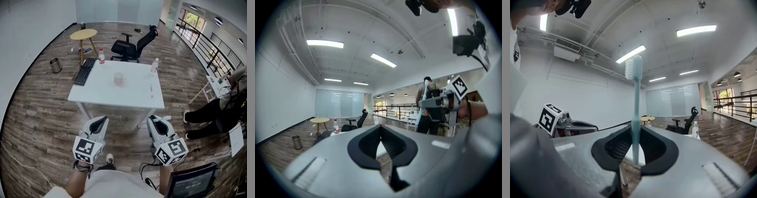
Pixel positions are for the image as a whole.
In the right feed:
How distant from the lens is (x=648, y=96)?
5302 mm

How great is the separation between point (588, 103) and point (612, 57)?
2.337 meters

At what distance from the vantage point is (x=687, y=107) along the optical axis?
358.8 cm

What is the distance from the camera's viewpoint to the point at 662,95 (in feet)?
15.324

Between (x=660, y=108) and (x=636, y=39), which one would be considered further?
(x=660, y=108)

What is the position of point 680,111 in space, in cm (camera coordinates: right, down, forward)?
(316.7, 92.9, 387.3)

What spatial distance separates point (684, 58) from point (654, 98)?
11.319 ft

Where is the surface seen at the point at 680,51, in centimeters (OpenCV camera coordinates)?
(225.8, -226.9, 227.5)

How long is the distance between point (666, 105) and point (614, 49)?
4664 millimetres

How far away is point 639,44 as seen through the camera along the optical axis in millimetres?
2075

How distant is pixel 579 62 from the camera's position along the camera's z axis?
1961 millimetres

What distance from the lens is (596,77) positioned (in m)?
2.564

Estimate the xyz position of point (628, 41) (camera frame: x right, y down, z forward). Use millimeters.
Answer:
(-202, -2101, 1930)

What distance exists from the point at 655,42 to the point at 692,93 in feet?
12.630

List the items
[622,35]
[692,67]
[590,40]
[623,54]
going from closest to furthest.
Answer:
1. [590,40]
2. [622,35]
3. [623,54]
4. [692,67]

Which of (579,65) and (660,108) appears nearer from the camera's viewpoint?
(579,65)

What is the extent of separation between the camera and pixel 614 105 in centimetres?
319.9

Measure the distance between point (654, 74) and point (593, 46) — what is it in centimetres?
417.2

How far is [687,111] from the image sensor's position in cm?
359.2

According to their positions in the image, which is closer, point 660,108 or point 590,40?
point 590,40

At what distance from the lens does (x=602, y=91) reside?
274.4 cm

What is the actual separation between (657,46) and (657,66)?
166.1 cm

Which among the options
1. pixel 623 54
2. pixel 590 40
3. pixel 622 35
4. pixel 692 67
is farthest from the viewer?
pixel 692 67
